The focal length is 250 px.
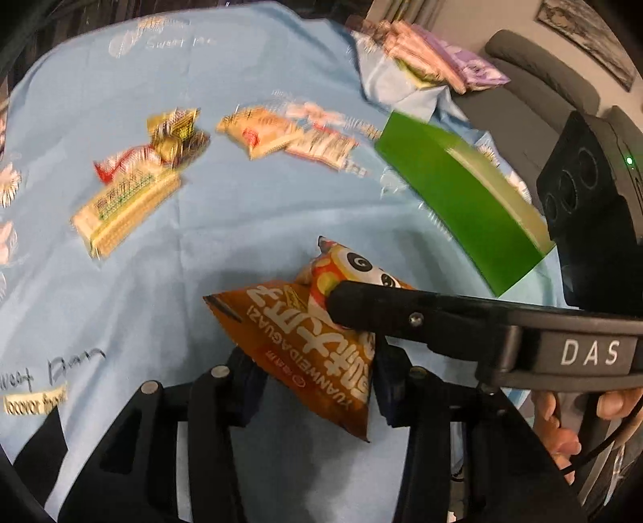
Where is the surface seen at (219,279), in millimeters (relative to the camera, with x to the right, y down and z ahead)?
(-67, 10, 152)

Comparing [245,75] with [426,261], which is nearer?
[426,261]

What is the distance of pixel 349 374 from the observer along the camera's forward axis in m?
0.082

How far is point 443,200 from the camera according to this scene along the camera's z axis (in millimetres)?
256

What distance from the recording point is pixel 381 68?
0.504 m

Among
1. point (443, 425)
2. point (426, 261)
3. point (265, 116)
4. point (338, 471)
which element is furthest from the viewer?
point (265, 116)

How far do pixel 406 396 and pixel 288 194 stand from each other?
0.196m

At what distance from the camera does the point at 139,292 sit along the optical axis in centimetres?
12.8

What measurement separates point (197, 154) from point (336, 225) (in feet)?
0.571

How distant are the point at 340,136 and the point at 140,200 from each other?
0.261 meters

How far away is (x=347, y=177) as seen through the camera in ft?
0.882

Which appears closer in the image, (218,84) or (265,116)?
(265,116)

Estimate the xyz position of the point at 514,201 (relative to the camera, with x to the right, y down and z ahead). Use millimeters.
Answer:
(326, -105, 315)

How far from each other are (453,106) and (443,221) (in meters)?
0.545

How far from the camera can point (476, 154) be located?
14.09 inches

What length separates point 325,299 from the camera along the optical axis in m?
0.092

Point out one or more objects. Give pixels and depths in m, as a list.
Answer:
- green box (462,201): 0.231 m
- pale blue cloth (241,225): 0.185 m
- red-and-white wrapper (125,161): 0.174 m
- orange snack bag (306,342): 0.085 m
- gold-and-dark sachet (177,135): 0.184 m
- orange-cream packet (257,131): 0.241 m

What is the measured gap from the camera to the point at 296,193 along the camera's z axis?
0.227 m
